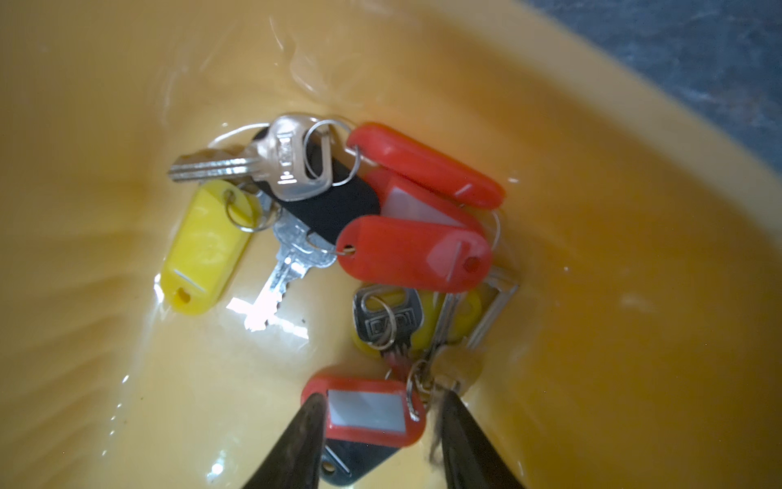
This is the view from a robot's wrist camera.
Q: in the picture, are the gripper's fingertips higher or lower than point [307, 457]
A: Higher
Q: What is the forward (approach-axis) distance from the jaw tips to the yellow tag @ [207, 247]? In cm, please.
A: Around 1.9 cm
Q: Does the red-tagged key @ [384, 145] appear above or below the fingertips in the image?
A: Above
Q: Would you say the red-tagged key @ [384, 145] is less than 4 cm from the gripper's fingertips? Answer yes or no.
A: No
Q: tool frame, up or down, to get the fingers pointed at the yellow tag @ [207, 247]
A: Up
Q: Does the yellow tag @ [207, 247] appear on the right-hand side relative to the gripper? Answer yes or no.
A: No
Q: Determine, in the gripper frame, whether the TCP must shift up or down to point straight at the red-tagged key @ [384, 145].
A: Up
